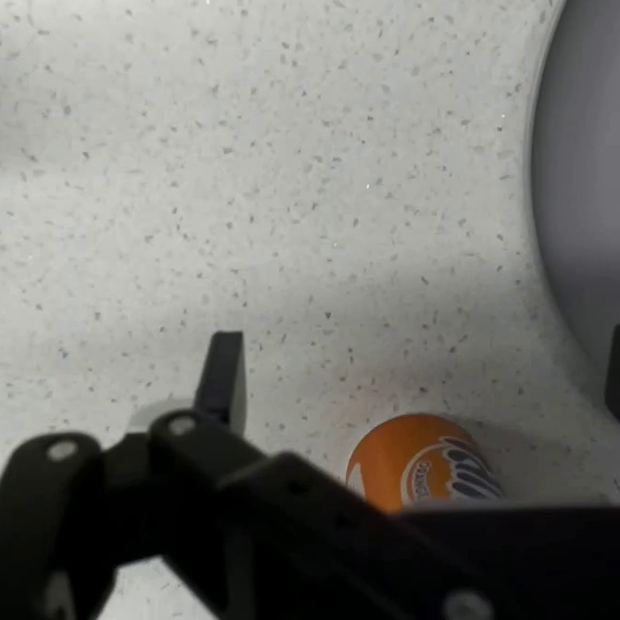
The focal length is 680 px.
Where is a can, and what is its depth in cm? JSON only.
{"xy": [419, 463], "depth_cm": 23.6}
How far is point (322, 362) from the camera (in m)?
0.27
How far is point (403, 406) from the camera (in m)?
0.27
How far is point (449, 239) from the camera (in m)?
0.26
